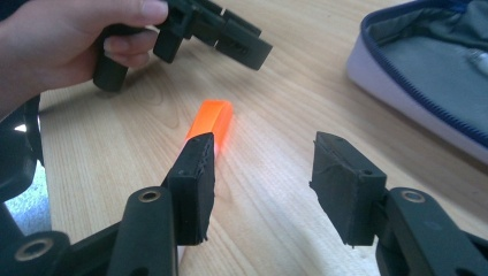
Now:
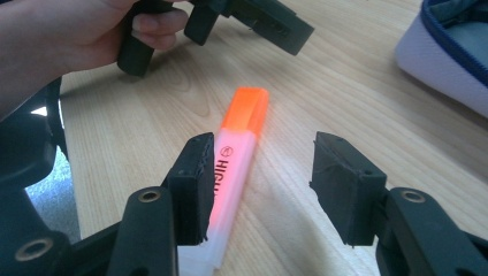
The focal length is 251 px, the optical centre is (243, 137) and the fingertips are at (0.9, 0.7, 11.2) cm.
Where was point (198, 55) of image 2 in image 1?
[171, 71]
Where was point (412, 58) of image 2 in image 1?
[359, 70]
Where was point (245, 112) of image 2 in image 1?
[210, 123]
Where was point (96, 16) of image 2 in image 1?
[67, 40]
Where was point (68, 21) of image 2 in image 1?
[42, 44]
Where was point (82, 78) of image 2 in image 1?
[61, 95]
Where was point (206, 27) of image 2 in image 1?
[173, 46]
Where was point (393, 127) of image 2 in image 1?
[342, 132]
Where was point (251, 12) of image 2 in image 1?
[211, 33]
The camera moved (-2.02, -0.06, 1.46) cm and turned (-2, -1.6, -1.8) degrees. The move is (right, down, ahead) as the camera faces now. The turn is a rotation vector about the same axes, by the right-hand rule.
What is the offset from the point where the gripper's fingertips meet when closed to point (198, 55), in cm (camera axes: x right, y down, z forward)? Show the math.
In image 1: (171, 71)
Lens distortion: small
With the camera's turn undone = (171, 71) rotated by (2, 1.6, 1.8) degrees = (180, 60)
Disparity in x = 180 - 198 = -18 px
Pixels from centre = 180 - 243 = -63 px
Depth = (focal length * move right - pixels from centre * move ahead) / disparity = (251 * (-2.02) - (-63) * 1.46) / (-18) = (-507.02 - (-91.98)) / (-18) = -415.04 / (-18) = 23.1 cm
Right of the camera = (x - centre x) * depth / focal length = (198 - 243) * 23.1 / 251 = -4.1 cm
Down from the camera = (y - centre y) * depth / focal length = (55 - 137) * 23.1 / 251 = -7.5 cm
From the fingertips = (right, down, depth) - fingertips = (-4.1, -7.5, 23.1) - (0.9, 0.7, 11.2) = (-5.0, -8.2, 11.9) cm
Would closing now pinch that exact spot? no
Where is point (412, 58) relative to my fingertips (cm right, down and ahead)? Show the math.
In image 1: (359, 70)
Lens distortion: small
With the camera's turn undone = (359, 70) rotated by (2, 1.6, 1.8) degrees = (371, 63)
Disparity in x = 371 - 412 = -41 px
Pixels from centre = 371 - 243 = 128 px
Depth = (focal length * move right - pixels from centre * move ahead) / disparity = (251 * (-2.02) - 128 * 1.46) / (-41) = (-507.02 - 186.88) / (-41) = -693.9 / (-41) = 16.9 cm
Right of the camera = (x - centre x) * depth / focal length = (412 - 243) * 16.9 / 251 = 11.4 cm
Down from the camera = (y - centre y) * depth / focal length = (58 - 137) * 16.9 / 251 = -5.3 cm
From the fingertips = (right, down, depth) - fingertips = (11.4, -5.3, 16.9) - (0.9, 0.7, 11.2) = (10.5, -6.0, 5.7) cm
Would closing now pinch that exact spot? no
